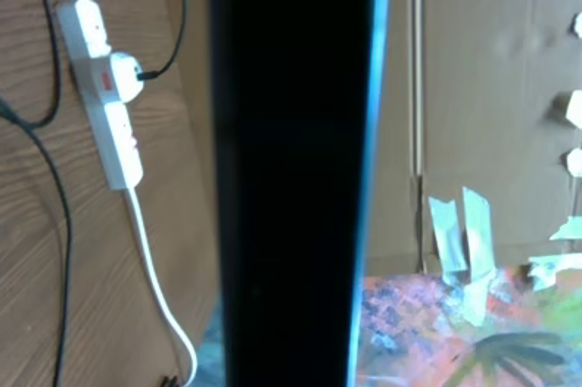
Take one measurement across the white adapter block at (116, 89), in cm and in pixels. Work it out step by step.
True size ≈ 6.7 cm
Edges: (83, 99), (142, 82)
Apparent size = √((142 - 83)² + (99 - 82)²) = 61 px
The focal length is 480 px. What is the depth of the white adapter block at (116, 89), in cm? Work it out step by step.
Depth = focal length · true size / apparent size = 480 · 6.7 / 61 = 52.7 cm
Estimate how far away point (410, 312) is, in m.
1.087
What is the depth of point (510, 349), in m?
1.121
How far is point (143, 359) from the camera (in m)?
0.624
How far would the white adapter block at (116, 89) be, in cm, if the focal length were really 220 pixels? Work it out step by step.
Depth = focal length · true size / apparent size = 220 · 6.7 / 61 = 24.2 cm
